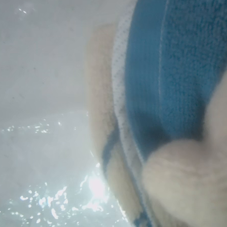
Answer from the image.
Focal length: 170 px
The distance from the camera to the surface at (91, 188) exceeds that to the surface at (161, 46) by 0.066 meters.
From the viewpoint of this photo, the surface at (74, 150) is 0.136 meters away.
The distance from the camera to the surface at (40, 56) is 0.138 meters.
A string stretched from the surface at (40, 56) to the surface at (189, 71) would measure 0.109 meters.
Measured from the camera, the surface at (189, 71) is 0.067 meters away.
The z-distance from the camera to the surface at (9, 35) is 0.148 meters.
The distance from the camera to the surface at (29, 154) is 0.152 meters.
